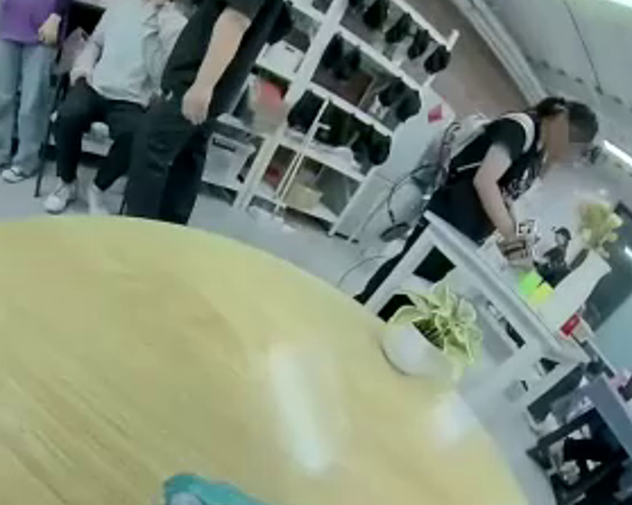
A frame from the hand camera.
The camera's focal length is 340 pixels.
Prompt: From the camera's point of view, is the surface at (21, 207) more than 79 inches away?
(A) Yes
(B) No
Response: (B)

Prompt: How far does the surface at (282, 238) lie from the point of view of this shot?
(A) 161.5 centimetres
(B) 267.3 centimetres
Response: (B)

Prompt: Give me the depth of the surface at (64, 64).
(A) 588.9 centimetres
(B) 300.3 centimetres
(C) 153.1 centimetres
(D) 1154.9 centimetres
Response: (C)

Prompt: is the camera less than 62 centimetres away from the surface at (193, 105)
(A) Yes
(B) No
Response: (B)

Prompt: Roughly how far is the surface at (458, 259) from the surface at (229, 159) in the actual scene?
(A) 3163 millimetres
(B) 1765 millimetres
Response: (B)

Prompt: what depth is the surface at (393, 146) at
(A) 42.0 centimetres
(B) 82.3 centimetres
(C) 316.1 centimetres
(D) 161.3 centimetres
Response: (C)

